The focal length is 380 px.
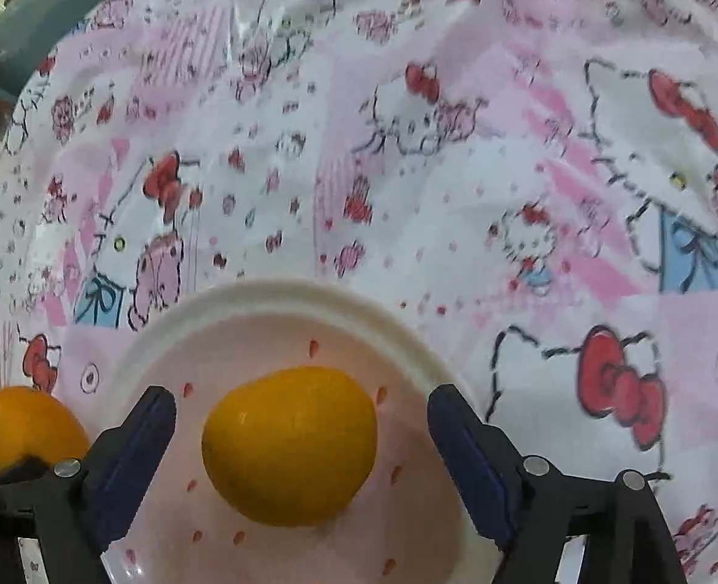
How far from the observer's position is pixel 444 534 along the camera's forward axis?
114 millimetres

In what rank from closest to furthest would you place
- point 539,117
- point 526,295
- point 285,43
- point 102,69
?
point 526,295 → point 539,117 → point 285,43 → point 102,69

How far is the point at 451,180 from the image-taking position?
16.4 centimetres

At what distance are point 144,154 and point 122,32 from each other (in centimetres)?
19.2

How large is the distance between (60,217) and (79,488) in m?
0.281

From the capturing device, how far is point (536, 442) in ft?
0.372

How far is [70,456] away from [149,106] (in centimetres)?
28.6

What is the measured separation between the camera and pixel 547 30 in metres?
0.179

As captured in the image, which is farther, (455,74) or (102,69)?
(102,69)

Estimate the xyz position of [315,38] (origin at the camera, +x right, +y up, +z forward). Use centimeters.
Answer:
(-2.4, 17.7, 22.1)

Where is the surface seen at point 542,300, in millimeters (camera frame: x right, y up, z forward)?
(70, -3, 132)

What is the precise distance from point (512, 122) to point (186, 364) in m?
0.203

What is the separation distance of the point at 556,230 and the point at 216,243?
0.536ft

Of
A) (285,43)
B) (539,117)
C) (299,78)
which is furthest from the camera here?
(285,43)

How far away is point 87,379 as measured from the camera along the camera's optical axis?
179mm

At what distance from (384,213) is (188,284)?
108 mm

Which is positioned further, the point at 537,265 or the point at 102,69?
the point at 102,69

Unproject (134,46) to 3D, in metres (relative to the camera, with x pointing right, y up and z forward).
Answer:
(-0.220, 0.258, 0.277)

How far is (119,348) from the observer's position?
18.4 cm

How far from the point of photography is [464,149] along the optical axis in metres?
0.167

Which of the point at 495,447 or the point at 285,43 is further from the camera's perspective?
the point at 285,43

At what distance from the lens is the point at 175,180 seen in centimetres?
21.6

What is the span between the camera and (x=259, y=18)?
0.252 meters
